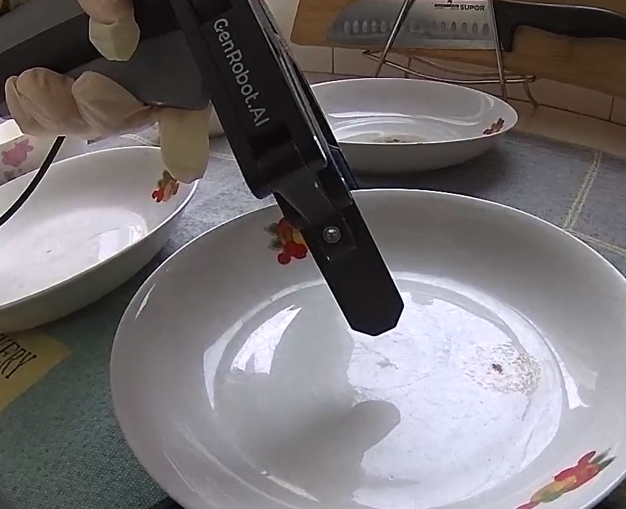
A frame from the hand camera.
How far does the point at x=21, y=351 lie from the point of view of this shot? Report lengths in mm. about 219 mm
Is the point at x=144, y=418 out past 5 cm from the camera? yep
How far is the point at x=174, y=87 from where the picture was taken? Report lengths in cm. about 18.7 cm
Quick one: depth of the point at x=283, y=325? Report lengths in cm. about 20.8 cm
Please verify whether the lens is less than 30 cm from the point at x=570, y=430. yep
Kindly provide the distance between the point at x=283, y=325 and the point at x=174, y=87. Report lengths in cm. about 10.0 cm
